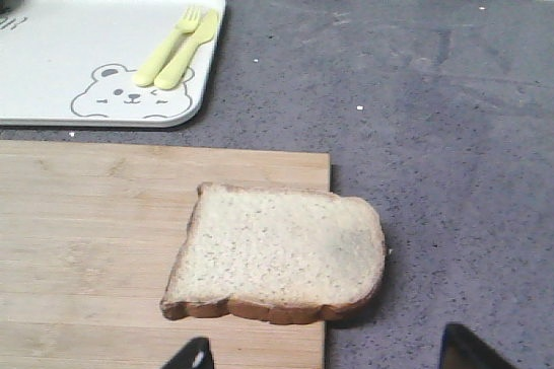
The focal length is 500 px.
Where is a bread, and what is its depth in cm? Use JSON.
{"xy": [282, 255], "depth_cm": 33.3}
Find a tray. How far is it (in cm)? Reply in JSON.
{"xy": [71, 55], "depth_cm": 53.9}
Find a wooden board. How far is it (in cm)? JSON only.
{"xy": [95, 213], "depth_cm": 37.6}
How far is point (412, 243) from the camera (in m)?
0.385
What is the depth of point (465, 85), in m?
0.526
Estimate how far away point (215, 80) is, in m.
0.523
